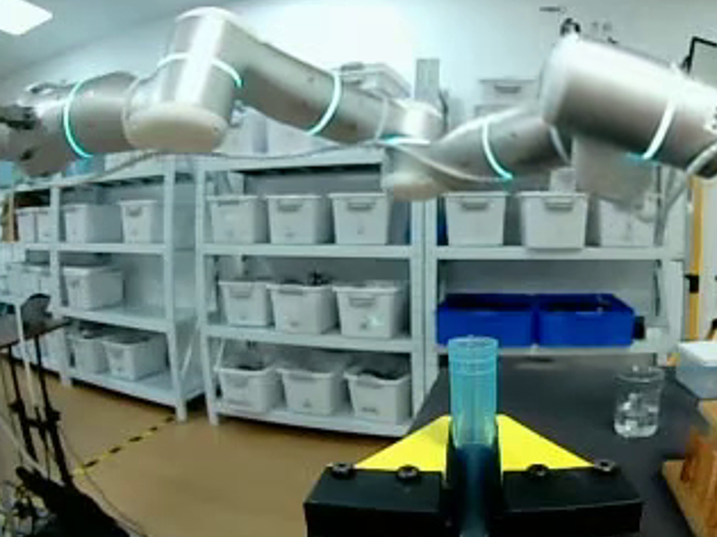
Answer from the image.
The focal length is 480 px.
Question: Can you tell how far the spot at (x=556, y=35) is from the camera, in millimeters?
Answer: 2275 mm

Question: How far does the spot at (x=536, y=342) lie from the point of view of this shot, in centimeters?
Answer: 192.1 cm

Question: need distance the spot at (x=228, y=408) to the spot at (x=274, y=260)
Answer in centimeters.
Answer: 89.9 cm

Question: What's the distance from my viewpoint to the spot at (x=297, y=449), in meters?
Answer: 2.213 m

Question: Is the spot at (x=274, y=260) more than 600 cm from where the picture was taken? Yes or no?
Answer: no

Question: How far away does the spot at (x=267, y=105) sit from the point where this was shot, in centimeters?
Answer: 65.8 cm

